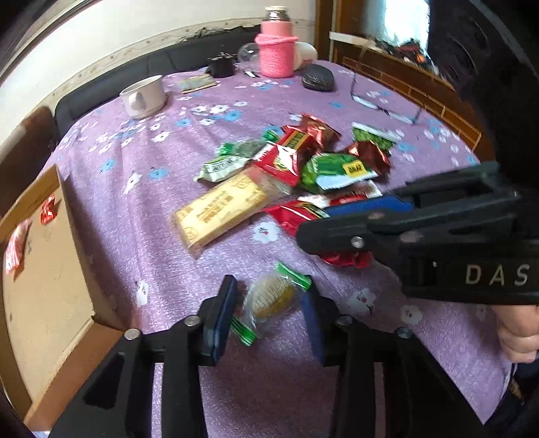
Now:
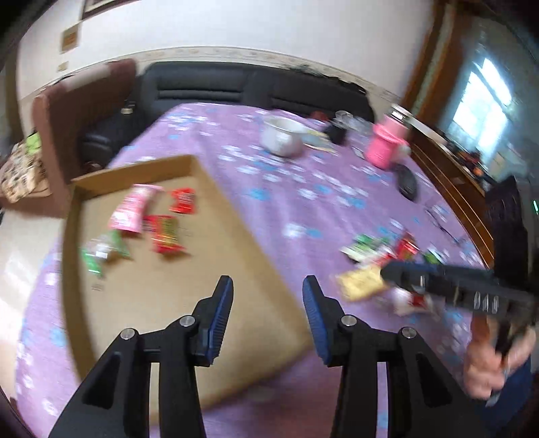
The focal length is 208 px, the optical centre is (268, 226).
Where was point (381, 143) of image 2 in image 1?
[267, 50]
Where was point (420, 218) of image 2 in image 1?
[344, 105]
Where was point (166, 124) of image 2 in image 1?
[58, 149]
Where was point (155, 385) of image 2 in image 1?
[45, 390]
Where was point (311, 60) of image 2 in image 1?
[207, 22]
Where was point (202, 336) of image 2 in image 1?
on the gripper
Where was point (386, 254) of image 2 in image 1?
[264, 154]
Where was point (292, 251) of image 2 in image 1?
[127, 208]
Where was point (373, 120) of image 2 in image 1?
hidden
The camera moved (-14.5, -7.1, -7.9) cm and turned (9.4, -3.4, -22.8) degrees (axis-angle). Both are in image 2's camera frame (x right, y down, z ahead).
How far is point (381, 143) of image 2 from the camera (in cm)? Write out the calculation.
Same point in image 1: (267, 50)
Lens distortion: too large to triangulate
Depth by eye ≈ 46.4 cm
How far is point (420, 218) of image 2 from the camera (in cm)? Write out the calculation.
Same point in image 1: (344, 105)
Lens distortion: too large to triangulate
Depth by eye ≈ 38.5 cm
